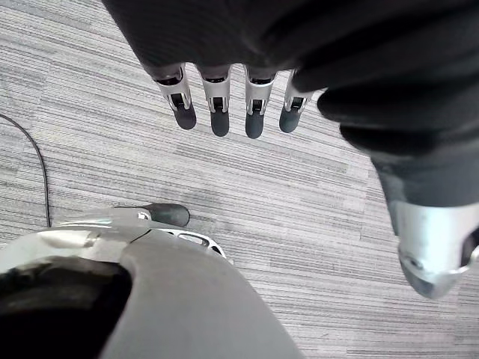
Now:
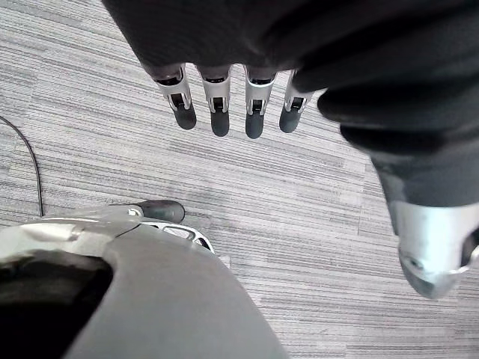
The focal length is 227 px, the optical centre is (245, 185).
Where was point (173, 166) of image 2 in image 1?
[179, 170]
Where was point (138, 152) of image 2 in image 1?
[145, 155]
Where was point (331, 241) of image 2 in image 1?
[334, 246]
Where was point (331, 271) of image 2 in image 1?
[333, 276]
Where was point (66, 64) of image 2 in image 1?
[75, 67]
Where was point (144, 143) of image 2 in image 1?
[151, 146]
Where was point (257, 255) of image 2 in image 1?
[261, 259]
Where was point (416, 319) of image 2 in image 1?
[416, 325]
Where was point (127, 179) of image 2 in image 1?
[134, 182]
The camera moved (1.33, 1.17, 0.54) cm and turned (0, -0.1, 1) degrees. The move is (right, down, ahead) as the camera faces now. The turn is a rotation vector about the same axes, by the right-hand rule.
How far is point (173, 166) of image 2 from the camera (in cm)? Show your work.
Same point in image 1: (179, 170)
Lens distortion: small
Corrected for the turn = (179, 170) rotated by (0, 0.1, -1) degrees = (179, 171)
Parallax in x = 179 - 173 = 6 px, too small to triangulate
Depth ~ 56.9 cm
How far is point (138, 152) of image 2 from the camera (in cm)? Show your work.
Same point in image 1: (145, 155)
Lens distortion: small
Corrected for the turn = (145, 155) rotated by (0, 0.1, -1) degrees = (145, 157)
Parallax in x = 145 - 138 = 7 px, too small to triangulate
Depth ~ 55.1 cm
